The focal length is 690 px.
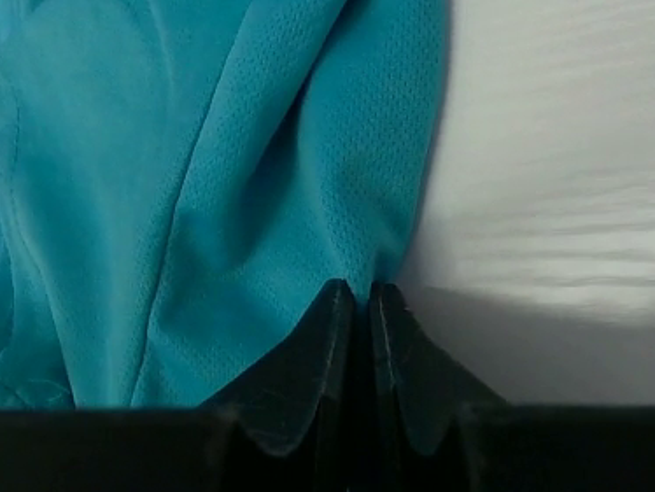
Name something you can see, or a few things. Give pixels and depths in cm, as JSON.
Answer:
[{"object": "teal t-shirt", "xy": [212, 98], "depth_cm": 16.2}]

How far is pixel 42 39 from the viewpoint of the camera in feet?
0.676

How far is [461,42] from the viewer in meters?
0.137

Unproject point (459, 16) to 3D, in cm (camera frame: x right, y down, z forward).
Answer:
(2.7, -4.7, 13.7)

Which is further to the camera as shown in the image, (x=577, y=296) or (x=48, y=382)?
(x=48, y=382)

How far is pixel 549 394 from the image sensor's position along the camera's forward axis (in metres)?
0.125

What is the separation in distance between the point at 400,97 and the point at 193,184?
5.2 cm

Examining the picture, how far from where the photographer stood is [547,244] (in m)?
0.125

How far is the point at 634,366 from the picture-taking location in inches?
4.55

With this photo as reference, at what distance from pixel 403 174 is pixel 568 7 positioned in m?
0.045

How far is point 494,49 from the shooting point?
0.432ft

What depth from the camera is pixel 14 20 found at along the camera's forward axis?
0.229 metres

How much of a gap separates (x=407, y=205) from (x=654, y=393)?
0.057 m

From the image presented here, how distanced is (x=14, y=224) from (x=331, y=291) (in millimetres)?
124

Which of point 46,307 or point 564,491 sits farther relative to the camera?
point 46,307

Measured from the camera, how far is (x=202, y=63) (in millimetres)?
168

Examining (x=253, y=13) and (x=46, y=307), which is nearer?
(x=253, y=13)

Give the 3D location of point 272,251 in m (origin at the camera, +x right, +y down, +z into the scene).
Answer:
(-0.012, 0.001, 0.158)
